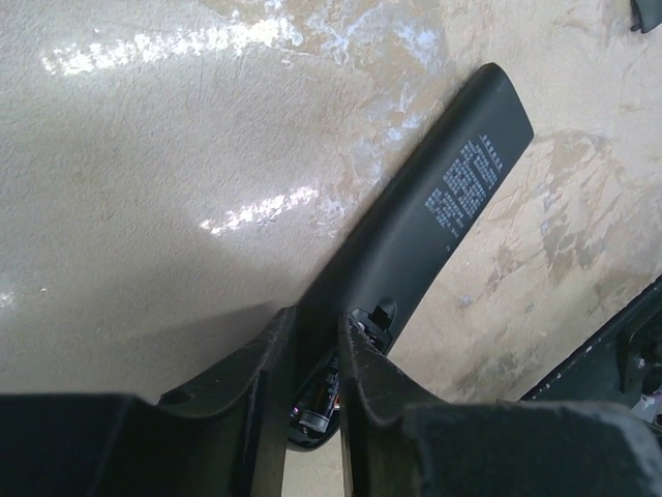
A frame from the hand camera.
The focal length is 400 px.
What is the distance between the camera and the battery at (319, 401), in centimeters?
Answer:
15 cm
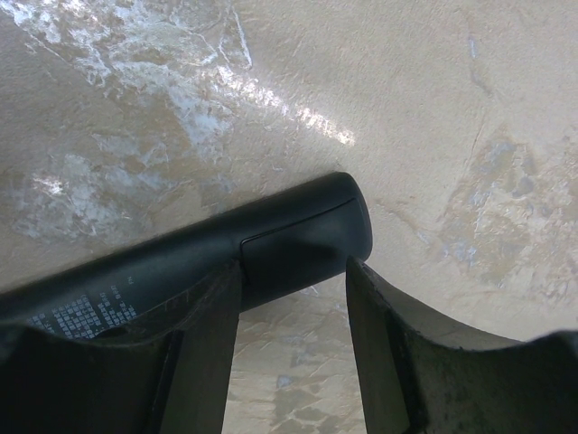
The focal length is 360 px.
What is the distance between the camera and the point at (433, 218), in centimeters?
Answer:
20 cm
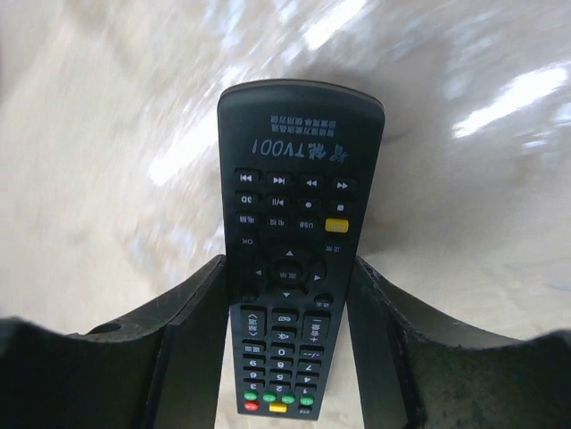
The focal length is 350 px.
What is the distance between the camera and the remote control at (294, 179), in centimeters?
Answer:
11 cm
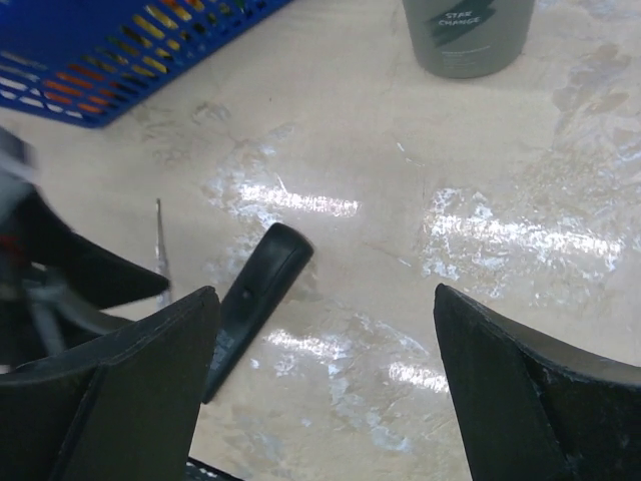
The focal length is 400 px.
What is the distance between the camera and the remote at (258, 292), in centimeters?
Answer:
35 cm
